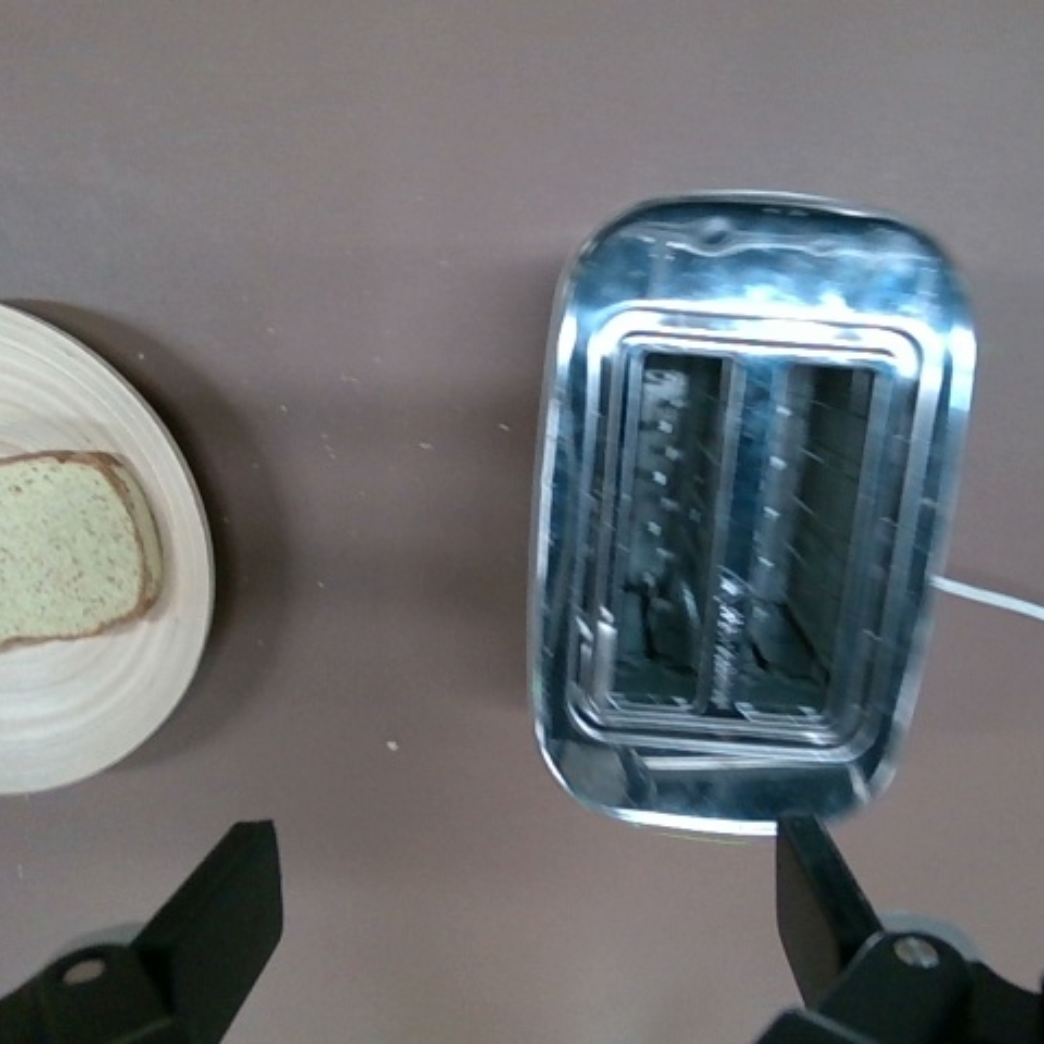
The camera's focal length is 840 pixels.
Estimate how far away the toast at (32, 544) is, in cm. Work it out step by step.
Physical size ≈ 11.6 cm
Edge pixels: (17, 455), (48, 640)
Apparent size = √((48 − 17)² + (640 − 455)²) = 188 px
Distance from the camera = focal length × physical size ÷ apparent size = 840 × 11.6 ÷ 188 = 51.8 cm
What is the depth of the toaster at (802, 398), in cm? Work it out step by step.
Physical size ≈ 21.5 cm
Edge pixels: (735, 195), (911, 723)
Apparent size = √((911 − 735)² + (723 − 195)²) = 557 px
Distance from the camera = focal length × physical size ÷ apparent size = 840 × 21.5 ÷ 557 = 32.4 cm
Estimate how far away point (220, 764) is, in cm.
55.2
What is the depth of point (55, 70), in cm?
45.7
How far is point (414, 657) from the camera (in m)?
0.528
